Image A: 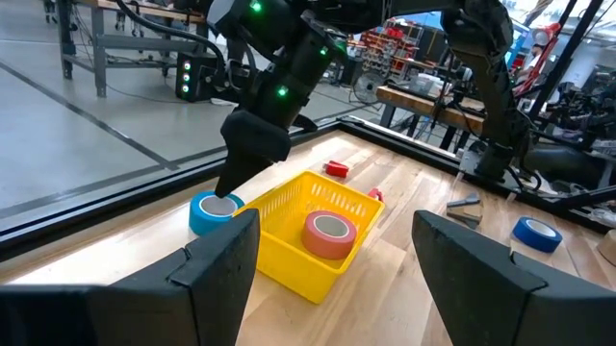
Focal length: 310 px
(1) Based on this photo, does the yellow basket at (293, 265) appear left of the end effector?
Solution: yep
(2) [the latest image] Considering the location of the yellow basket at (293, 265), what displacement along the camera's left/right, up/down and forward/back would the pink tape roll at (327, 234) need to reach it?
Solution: left 3.5 centimetres; down 1.1 centimetres; back 8.9 centimetres
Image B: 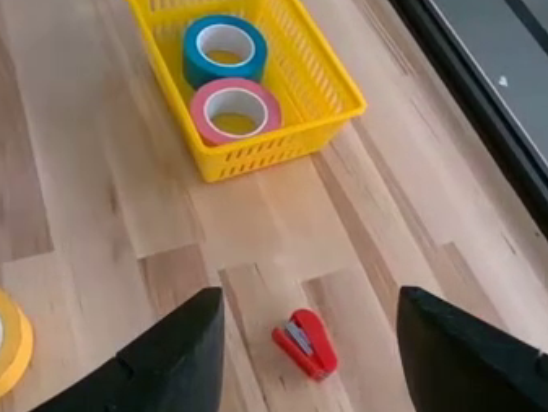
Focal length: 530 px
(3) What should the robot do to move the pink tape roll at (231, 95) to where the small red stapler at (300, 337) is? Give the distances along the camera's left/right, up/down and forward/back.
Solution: right 4.2 centimetres; down 15.0 centimetres; back 6.1 centimetres
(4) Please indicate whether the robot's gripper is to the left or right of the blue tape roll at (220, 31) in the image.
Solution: right
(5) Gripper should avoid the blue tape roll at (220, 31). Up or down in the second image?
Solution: down
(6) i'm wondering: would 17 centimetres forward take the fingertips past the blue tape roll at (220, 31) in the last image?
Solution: nope
